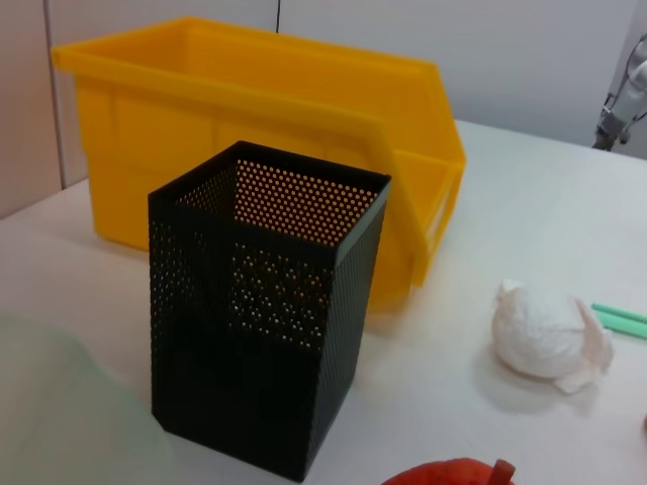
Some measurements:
Operator: So how far away from us is point (357, 348) in this picture, in inches?
Robot: 11.4 inches
Operator: So how far away from us is point (463, 368) in this picture, in inches?
Robot: 12.7 inches
Operator: So how far away from us is point (516, 123) in this picture, in inches?
Robot: 29.7 inches
Operator: So how far away from us is point (155, 327) in this picture, in inches?
Robot: 9.5 inches
Operator: So how far away from us is point (70, 230) in this picture, in inches?
Robot: 15.9 inches
Operator: So how far away from us is point (452, 73) in this picture, in inches?
Robot: 29.5 inches
Operator: Guess how far point (78, 298) is from the lens. In inches, please.
Robot: 13.4 inches
Operator: Give an estimate of the distance between point (357, 348) and point (70, 230). In inches, please.
Robot: 8.7 inches
